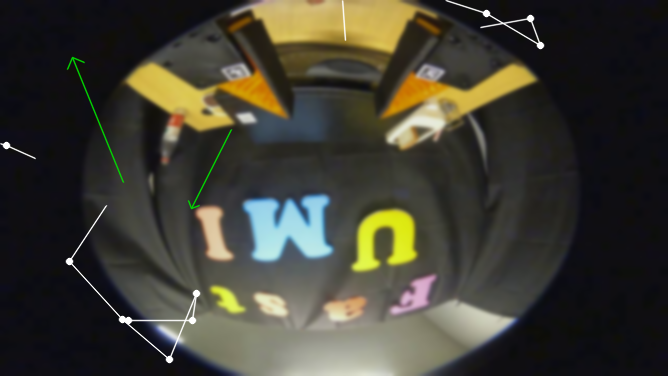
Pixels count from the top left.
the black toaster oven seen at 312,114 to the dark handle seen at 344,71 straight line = 4.6 inches
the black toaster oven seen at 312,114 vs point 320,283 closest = the black toaster oven seen at 312,114
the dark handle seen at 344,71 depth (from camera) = 6.6 inches
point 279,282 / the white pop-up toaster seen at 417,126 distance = 35.3 inches
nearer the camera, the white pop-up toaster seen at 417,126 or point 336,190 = the white pop-up toaster seen at 417,126
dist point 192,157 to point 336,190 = 28.4 inches
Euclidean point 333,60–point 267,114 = 6.0 inches
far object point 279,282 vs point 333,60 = point 279,282
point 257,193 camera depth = 25.8 inches
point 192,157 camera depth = 24.8 inches
